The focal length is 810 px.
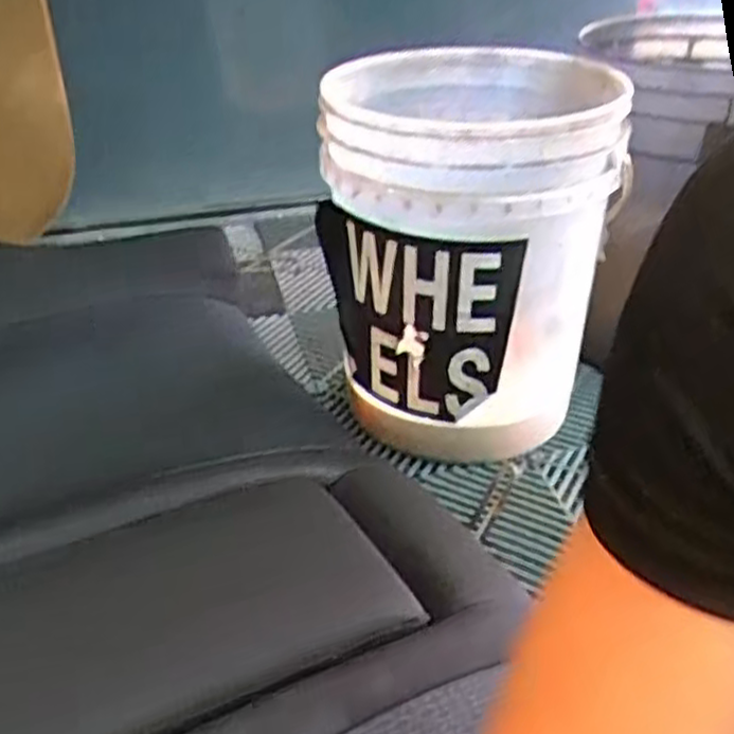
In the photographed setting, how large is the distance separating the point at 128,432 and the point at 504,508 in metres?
0.447

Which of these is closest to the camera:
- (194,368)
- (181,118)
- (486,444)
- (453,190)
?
(453,190)

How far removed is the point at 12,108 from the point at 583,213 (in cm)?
71.9

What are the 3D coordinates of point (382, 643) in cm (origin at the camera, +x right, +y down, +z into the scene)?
(1.1, 18.5, 54.1)

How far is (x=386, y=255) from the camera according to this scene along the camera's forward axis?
0.738 meters

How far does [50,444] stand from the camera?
91.1 centimetres

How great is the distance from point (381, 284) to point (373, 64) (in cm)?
20.3

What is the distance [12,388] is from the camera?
891 mm

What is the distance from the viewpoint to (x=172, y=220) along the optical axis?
1.358m

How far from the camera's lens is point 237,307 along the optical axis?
3.494ft

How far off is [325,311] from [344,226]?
377mm

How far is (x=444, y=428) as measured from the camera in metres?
0.824

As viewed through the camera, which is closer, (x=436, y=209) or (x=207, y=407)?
(x=436, y=209)

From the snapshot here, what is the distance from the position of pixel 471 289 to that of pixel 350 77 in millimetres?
228

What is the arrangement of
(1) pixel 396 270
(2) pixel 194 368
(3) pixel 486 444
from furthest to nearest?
(2) pixel 194 368
(3) pixel 486 444
(1) pixel 396 270

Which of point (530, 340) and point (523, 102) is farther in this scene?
point (523, 102)

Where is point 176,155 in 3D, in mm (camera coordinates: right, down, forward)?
(-267, -297, 1138)

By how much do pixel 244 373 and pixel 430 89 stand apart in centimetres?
39.0

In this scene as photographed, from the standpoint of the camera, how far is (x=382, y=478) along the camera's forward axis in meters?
0.732

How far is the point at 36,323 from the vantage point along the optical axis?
2.936 ft

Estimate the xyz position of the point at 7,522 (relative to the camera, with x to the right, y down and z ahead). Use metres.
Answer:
(-0.277, 0.120, 0.621)

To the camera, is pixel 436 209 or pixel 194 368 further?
pixel 194 368

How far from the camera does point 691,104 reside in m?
0.780
